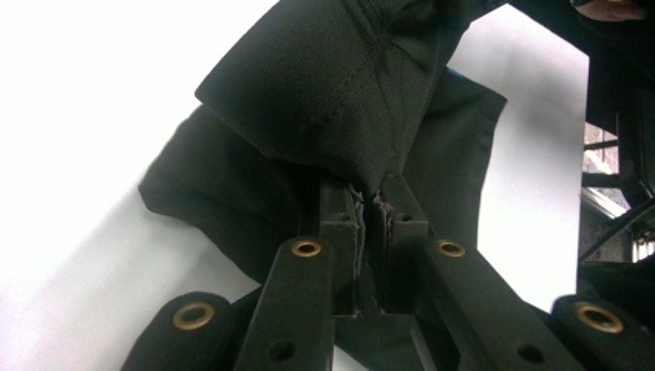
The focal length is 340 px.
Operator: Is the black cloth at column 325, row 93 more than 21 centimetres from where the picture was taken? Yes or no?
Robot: No.
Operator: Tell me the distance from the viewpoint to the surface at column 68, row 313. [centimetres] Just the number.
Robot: 13.0
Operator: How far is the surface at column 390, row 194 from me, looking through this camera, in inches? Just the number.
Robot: 3.7
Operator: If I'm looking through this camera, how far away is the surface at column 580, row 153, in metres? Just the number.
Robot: 0.268
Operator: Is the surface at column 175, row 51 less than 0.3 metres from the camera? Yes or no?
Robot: Yes.
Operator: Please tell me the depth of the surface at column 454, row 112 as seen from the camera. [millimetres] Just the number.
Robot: 217
